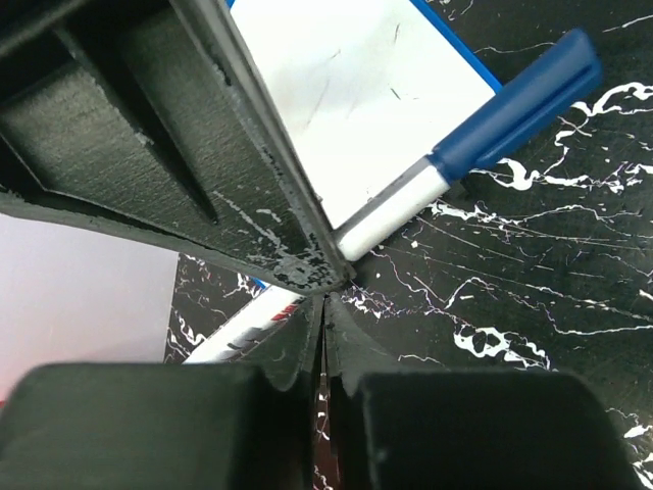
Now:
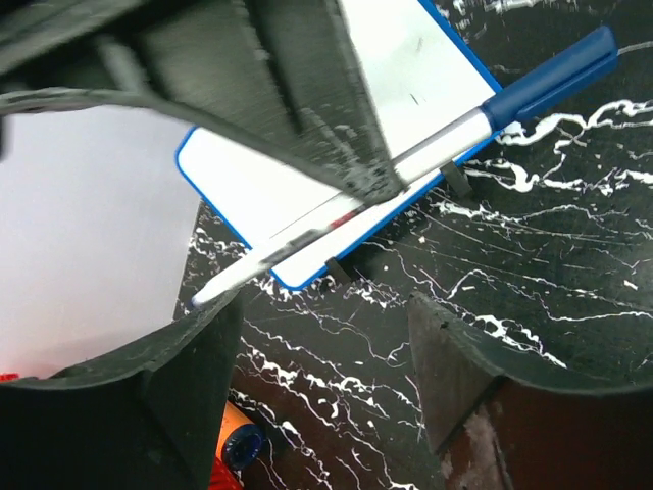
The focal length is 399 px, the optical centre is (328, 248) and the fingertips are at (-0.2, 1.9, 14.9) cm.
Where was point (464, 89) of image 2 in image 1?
[450, 78]
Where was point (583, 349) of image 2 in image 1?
[594, 366]
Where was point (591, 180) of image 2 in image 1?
[598, 176]
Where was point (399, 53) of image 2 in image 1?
[374, 41]
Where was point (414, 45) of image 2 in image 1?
[391, 32]
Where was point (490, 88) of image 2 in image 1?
[479, 76]
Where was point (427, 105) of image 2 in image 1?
[408, 100]
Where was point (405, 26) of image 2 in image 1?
[379, 10]
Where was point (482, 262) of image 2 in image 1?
[480, 269]
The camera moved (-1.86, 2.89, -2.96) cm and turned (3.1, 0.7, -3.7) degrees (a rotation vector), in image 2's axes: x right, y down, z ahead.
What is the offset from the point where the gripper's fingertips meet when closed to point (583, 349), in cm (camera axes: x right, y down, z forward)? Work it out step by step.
In image 1: (594, 366)
Lens distortion: small
With the camera's turn undone = (594, 366) rotated by (-3.1, -0.7, 3.7) degrees = (583, 406)
Disparity in y = 406 - 349 = 57 px
Pixels from centre = 406 - 248 = 158 px
Depth = (focal length * move down - pixels from centre * move ahead) / disparity = (399 * 2.89 - 158 * (-2.96)) / 57 = (1153.11 - (-467.68)) / 57 = 1620.79 / 57 = 28.4 cm
Right of the camera ~ 18.4 cm
Down from the camera ~ 7.3 cm
From the fingertips = (right, down, depth) - fingertips = (18.4, 7.3, 28.4) - (-0.2, 1.9, 14.9) = (18.6, 5.4, 13.5) cm
Between the fingers? no
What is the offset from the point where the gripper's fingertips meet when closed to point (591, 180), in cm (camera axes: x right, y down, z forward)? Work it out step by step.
In image 1: (598, 176)
Lens distortion: small
With the camera's turn undone = (598, 176) rotated by (-3.1, -0.7, 3.7) degrees = (592, 216)
Disparity in y = 216 - 180 = 36 px
Pixels from centre = 216 - 248 = -32 px
Depth = (focal length * move down - pixels from centre * move ahead) / disparity = (399 * 2.89 - (-32) * (-2.96)) / 36 = (1153.11 - 94.72) / 36 = 1058.39 / 36 = 29.4 cm
Right of the camera ~ 19.7 cm
Down from the camera ~ -5.1 cm
From the fingertips = (right, down, depth) - fingertips = (19.7, -5.1, 29.4) - (-0.2, 1.9, 14.9) = (19.9, -7.0, 14.5) cm
Between the fingers? no
